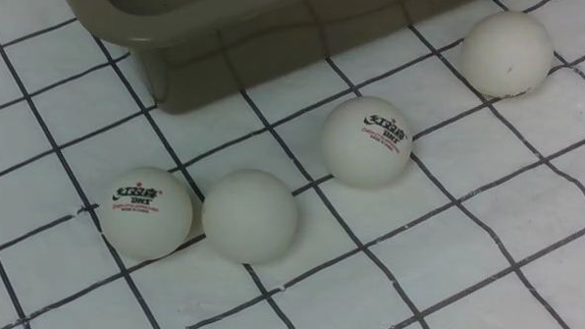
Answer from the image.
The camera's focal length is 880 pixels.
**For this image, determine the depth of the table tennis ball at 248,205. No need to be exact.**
About 36 centimetres

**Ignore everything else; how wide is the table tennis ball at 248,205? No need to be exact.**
About 4 centimetres

